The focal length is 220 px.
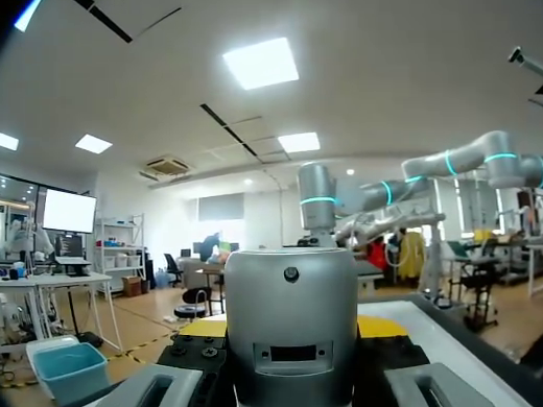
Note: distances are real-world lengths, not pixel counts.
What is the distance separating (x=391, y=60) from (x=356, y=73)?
1.323 feet

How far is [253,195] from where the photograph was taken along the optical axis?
555.0 cm

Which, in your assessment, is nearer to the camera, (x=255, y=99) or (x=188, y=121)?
(x=255, y=99)

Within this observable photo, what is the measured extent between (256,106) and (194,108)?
761 mm

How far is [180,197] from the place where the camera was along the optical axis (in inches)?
232.61

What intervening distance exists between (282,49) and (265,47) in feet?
0.47

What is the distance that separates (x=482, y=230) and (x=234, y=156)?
17.266ft

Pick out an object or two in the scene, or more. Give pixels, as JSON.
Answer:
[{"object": "inspection probe", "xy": [292, 382]}]

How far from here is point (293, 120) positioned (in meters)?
2.88

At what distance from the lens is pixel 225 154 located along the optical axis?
12.944 ft

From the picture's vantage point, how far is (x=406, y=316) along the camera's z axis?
49.8 cm

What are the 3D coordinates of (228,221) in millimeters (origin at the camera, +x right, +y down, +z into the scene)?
(-1116, 457, 5598)

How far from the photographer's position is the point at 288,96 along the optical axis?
235.0 centimetres

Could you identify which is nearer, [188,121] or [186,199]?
[188,121]

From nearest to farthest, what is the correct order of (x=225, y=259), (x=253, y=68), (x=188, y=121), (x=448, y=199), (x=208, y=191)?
(x=253, y=68) < (x=225, y=259) < (x=188, y=121) < (x=448, y=199) < (x=208, y=191)

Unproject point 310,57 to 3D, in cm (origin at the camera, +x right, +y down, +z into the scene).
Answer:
(31.9, -137.6, 172.6)

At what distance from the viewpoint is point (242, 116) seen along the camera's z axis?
2.73 m

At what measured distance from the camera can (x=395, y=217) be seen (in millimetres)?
1467
